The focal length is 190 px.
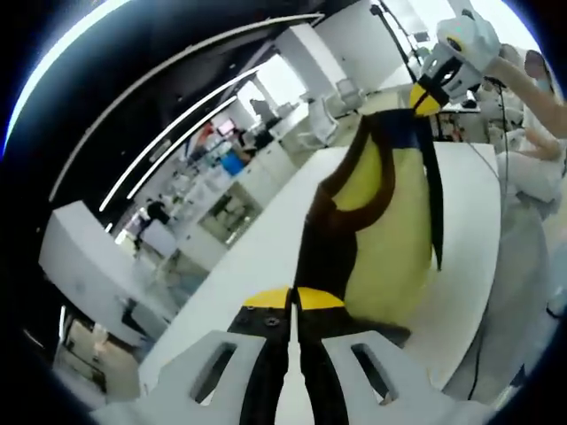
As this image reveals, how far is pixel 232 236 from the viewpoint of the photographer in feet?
10.194

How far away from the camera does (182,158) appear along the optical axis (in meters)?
5.756

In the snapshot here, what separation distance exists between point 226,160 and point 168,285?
6.477 feet

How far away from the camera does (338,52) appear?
3525 mm

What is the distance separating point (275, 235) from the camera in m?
0.932

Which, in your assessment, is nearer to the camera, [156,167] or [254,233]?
[254,233]

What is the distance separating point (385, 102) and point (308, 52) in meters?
2.020

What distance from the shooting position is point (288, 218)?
0.974 m

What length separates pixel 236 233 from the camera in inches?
123.23

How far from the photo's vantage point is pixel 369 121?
18.5cm

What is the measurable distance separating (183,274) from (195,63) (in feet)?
12.315

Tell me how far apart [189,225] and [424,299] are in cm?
244.4

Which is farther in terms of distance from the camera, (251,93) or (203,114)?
(251,93)

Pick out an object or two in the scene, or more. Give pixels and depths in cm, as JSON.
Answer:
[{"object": "white bench", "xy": [266, 248], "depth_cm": 89.9}]

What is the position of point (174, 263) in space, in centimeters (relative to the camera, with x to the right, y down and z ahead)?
(-270.1, 126.6, 364.4)

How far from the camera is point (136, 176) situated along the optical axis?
468.3 cm

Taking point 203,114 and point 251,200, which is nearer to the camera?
point 251,200

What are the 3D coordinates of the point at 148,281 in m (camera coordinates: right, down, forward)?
(-1.918, 0.970, 1.849)
